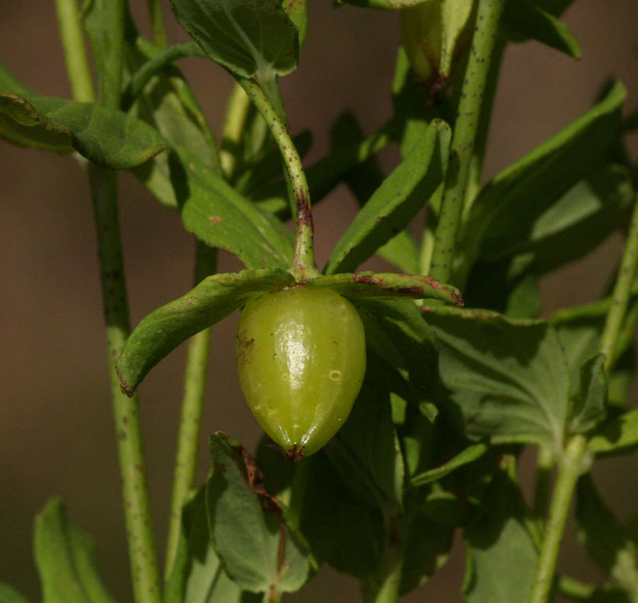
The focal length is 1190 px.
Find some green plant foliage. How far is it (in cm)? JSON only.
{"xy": [539, 181], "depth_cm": 12.4}
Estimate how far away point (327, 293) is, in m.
0.098
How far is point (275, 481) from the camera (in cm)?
11.8
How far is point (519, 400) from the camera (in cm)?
12.1
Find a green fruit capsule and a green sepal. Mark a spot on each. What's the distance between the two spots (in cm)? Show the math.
Green fruit capsule: pixel (300, 364), depth ≈ 9.6 cm
Green sepal: pixel (191, 319), depth ≈ 9.5 cm
Gap across the image ≈ 1.0 cm
Depth gap = 9.6 - 9.5 = 0.1 cm
Total distance = √(gap across the image² + depth gap²) = √(1.0² + 0.1²) = 1.0 cm
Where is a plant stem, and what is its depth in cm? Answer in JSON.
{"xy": [189, 415], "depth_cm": 12.1}
